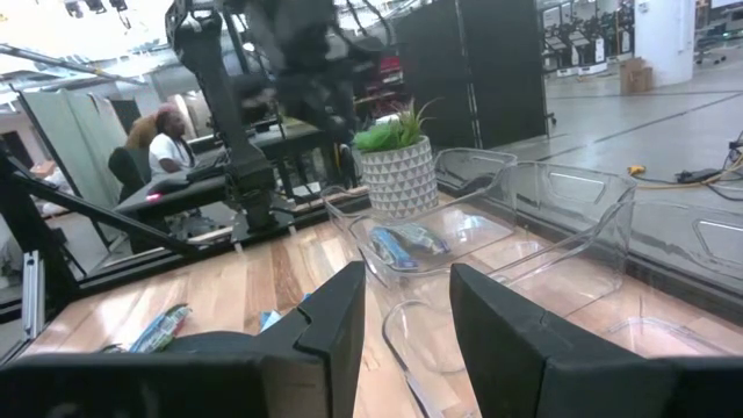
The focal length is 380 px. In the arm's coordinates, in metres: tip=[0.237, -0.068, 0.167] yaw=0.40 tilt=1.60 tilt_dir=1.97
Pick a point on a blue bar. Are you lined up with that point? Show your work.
Blue bar: at (395, 249)
Going straight down, the gripper lands: below the picture
Error right in the picture: about -0.011 m
Error up in the picture: about 0.391 m
Picture right, in the arm's axes = (cos(yaw), sin(yaw)) = (cos(0.40), sin(0.40)) = (0.921, 0.389)
Picture up, in the arm's axes = (-sin(yaw), cos(yaw)) = (-0.389, 0.921)
Move = error right * picture right + error up * picture up = -0.011 * (0.921, 0.389) + 0.391 * (-0.389, 0.921) = (-0.162, 0.356) m
Target = tip + move = (0.237, -0.068) + (-0.162, 0.356) = (0.075, 0.288) m
Distance to move = sqrt((-0.162)^2 + 0.356^2) = 0.391 m
Lined up (within 0.02 m)? 0.391 >= 0.02, so no
